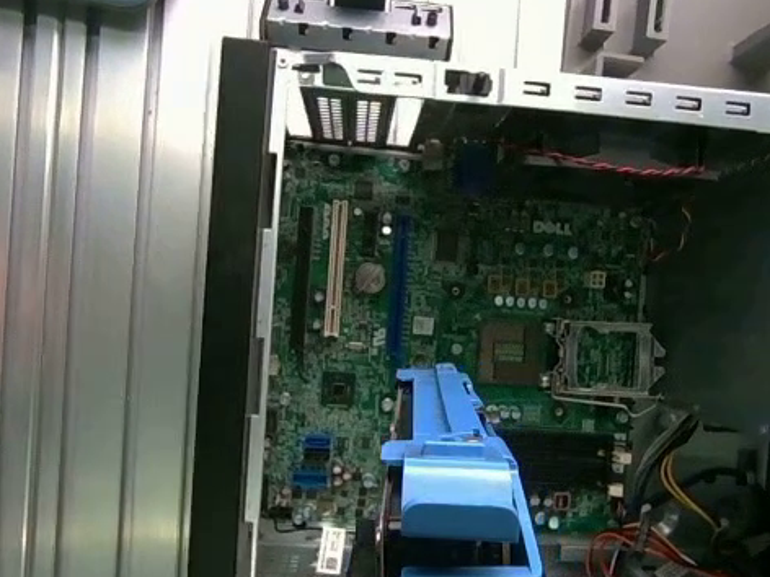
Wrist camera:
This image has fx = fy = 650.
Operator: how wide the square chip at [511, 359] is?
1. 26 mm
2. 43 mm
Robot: 2
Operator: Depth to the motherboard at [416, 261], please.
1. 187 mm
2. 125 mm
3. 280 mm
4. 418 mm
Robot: 4
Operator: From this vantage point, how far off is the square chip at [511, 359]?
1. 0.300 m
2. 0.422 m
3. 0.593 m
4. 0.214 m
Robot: 2
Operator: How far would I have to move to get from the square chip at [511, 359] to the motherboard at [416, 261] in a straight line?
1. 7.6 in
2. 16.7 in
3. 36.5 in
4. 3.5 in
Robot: 4
